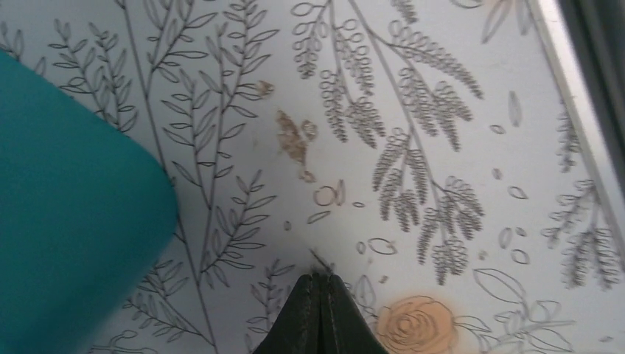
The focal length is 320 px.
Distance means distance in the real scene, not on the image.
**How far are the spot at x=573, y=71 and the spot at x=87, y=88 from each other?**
The distance separating the spot at x=573, y=71 and the spot at x=87, y=88 is roughly 0.122 meters.

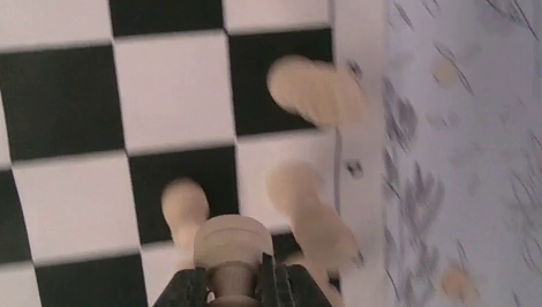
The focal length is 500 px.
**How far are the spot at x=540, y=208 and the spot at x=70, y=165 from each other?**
The distance separating the spot at x=540, y=208 and the spot at x=70, y=165 is roughly 0.187 meters.

